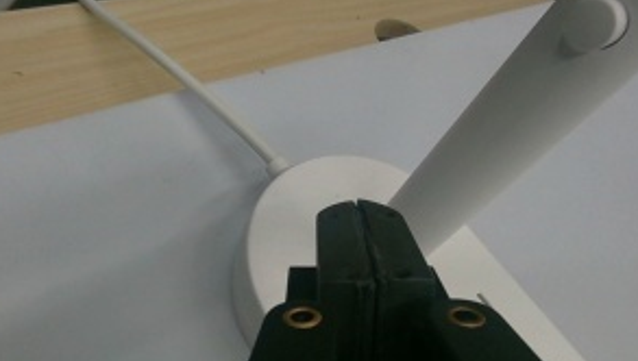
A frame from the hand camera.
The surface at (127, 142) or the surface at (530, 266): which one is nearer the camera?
The surface at (127, 142).
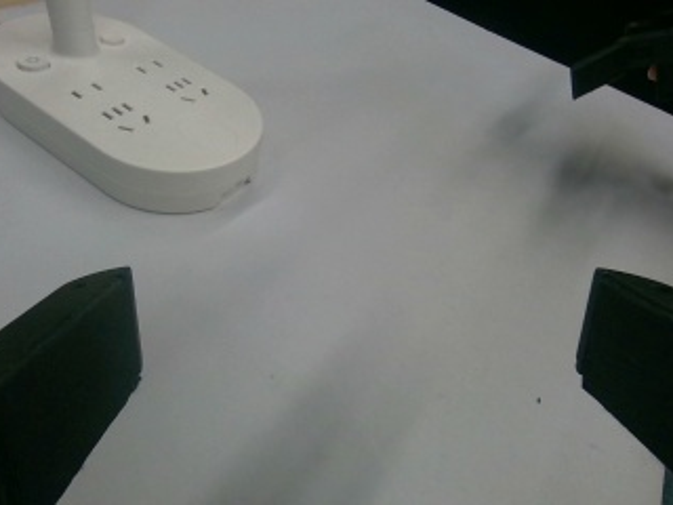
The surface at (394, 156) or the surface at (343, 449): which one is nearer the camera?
The surface at (343, 449).
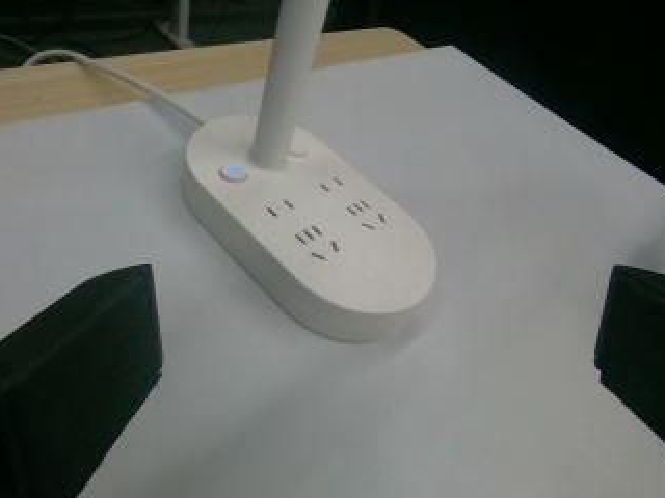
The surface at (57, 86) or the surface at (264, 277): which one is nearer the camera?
The surface at (264, 277).
